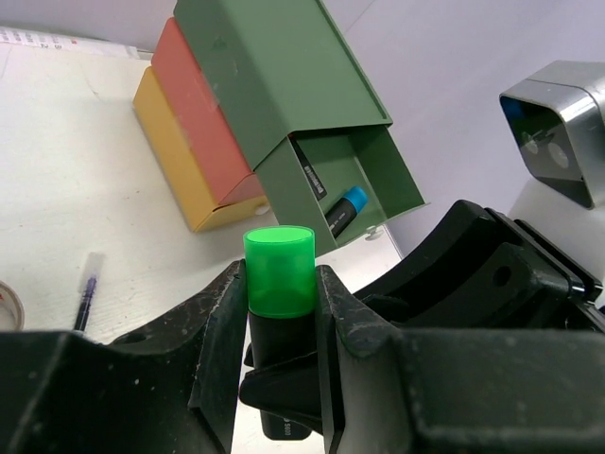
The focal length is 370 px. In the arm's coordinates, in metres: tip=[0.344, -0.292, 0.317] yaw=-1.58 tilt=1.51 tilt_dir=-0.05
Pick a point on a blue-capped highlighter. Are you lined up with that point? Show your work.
Blue-capped highlighter: at (347, 202)
Spot straight below the gripper: (282, 272)
Error right in the picture ≈ 0.166 m
Error up in the picture ≈ 0.196 m
Picture right, in the arm's axes = (cos(yaw), sin(yaw)) = (cos(-1.58), sin(-1.58)) = (-0.009, -1.000)
Picture up, in the arm's axes = (-sin(yaw), cos(yaw)) = (1.000, -0.009)
Move = error right × picture right + error up × picture up = 0.166 × (-0.009, -1.000) + 0.196 × (1.000, -0.009) = (0.195, -0.168) m
New position = tip + move = (0.344, -0.292) + (0.195, -0.168) = (0.539, -0.460) m
Length of the move = √(0.195² + (-0.168)²) = 0.257 m
Lined up (within 0.02 m)? 0.257 ≥ 0.02, so no
